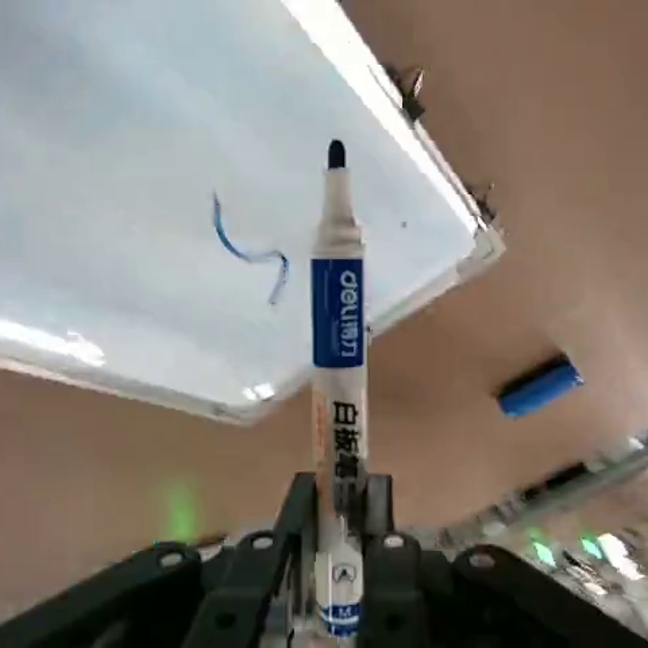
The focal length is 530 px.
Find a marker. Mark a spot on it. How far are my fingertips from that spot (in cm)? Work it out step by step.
Where the fingertips would meet: pixel (344, 501), depth ≈ 15.6 cm
Marker: pixel (338, 250), depth ≈ 12.7 cm
Forward = object depth − fingertip depth = 12.7 − 15.6 = -2.9 cm
Right of the fingertips ≈ 0.0 cm
Down from the fingertips ≈ -7.0 cm
Straight-line distance = √(forward² + right² + down²) = √((-2.9)² + 0.0² + (-7.0)²) = 7.6 cm
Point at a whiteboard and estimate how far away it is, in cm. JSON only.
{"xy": [97, 120], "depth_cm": 24.0}
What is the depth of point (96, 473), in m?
0.501
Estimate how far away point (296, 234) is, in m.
0.348
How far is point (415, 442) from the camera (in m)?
0.731
